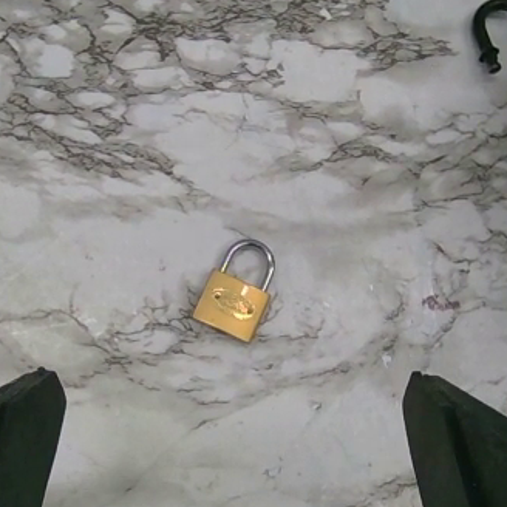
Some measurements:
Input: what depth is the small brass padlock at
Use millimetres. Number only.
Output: 342
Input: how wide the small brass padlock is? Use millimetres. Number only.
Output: 36
